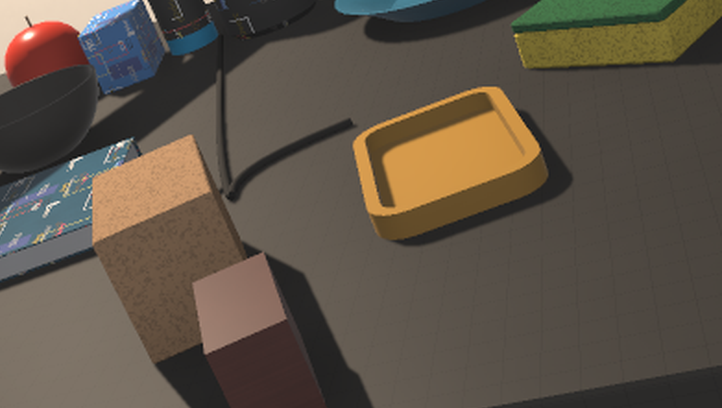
Input: Find the depth of the spot at pixel 156,311. Measure in centimeters. Tell me briefly.
Output: Approximately 46.4 centimetres.
Input: Find the depth of the block at 255,349. Measure in centimeters. Tell me briefly.
Output: Approximately 38.1 centimetres.
Input: Find the depth of the tray at 444,161. Measure in centimeters. Tell me briefly.
Output: Approximately 54.8 centimetres.
Input: Find the depth of the spot at pixel 15,226. Measure in centimeters. Tell me briefly.
Output: Approximately 66.1 centimetres.
Input: Find the depth of the spot at pixel 15,196. Measure in centimeters. Tell me briefly.
Output: Approximately 71.6 centimetres.
Input: Find the depth of the spot at pixel 464,128. Measure in centimeters. Tell me briefly.
Output: Approximately 57.7 centimetres.
